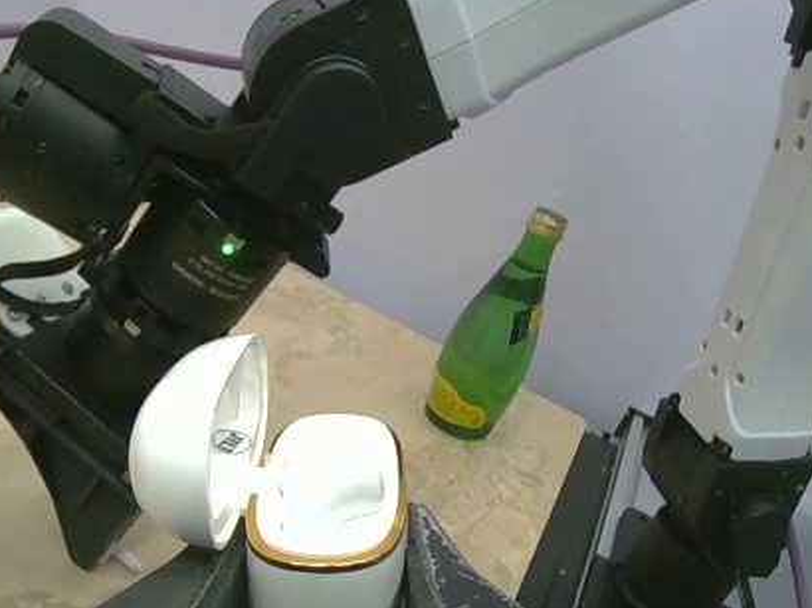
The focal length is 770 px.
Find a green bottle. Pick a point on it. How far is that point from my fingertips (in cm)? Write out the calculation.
Where the fingertips would meet: at (332, 526), depth ≈ 14.8 cm
Green bottle: at (484, 363), depth ≈ 58.8 cm
Forward = object depth - fingertip depth = 58.8 - 14.8 = 44.0 cm
Right of the fingertips ≈ 9.1 cm
Down from the fingertips ≈ -5.1 cm
Straight-line distance = √(forward² + right² + down²) = √(44.0² + 9.1² + (-5.1)²) = 45.2 cm
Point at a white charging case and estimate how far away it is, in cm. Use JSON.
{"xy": [319, 500], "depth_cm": 10.6}
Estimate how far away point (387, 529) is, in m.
0.105
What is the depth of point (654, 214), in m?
0.694
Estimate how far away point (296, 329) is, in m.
0.692
